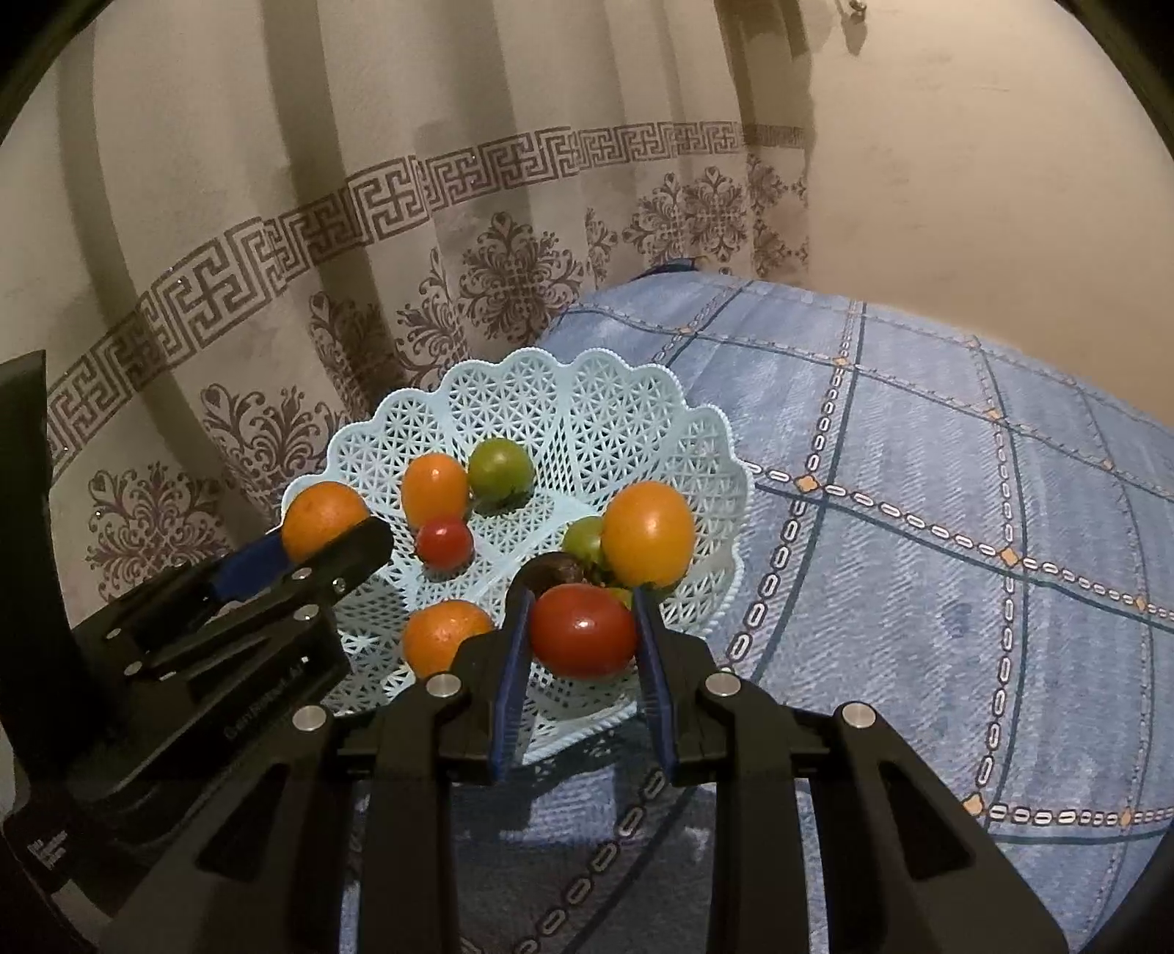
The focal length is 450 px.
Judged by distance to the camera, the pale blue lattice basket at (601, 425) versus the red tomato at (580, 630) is farther.
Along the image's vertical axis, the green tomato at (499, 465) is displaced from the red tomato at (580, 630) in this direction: up.
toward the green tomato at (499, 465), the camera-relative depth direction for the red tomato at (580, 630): farther
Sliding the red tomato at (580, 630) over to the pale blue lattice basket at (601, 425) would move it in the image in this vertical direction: up.
